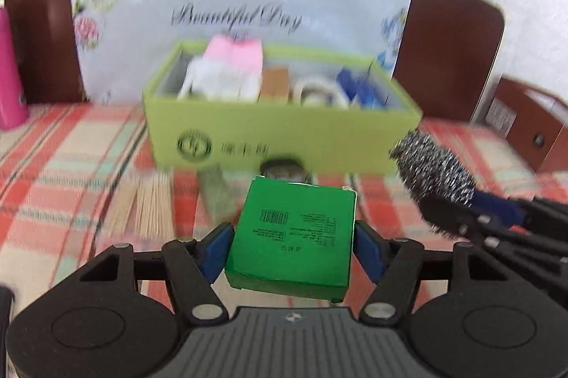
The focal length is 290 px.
(1) Ignore everything else; how wide is the green packet @ column 291, row 246 in cm? Return JSON.
Solution: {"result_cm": 5.7}
(2) Checking: how far is the green packet @ column 291, row 246 from the lime green box @ column 192, row 132 in cm? Return JSON.
Solution: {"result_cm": 17.8}
(3) Is the green packet @ column 291, row 246 farther from the camera than the lime green box @ column 192, row 132, or is it the other way around? Return JSON.
Solution: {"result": "lime green box"}
